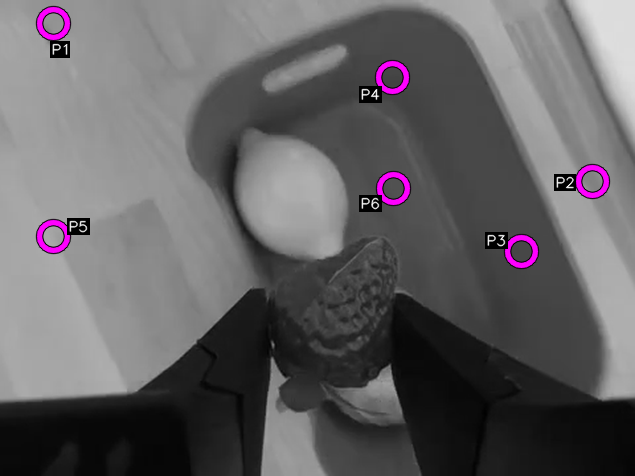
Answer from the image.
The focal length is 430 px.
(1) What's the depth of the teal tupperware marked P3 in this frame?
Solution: Approximately 16.5 centimetres
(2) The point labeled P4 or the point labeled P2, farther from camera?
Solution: The point labeled P2
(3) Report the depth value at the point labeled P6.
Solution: Approximately 19.7 centimetres
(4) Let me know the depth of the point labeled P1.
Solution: Approximately 19.5 centimetres
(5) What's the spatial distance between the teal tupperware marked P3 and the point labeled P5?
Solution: Approximately 20.1 centimetres
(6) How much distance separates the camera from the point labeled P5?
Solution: Approximately 19.1 centimetres
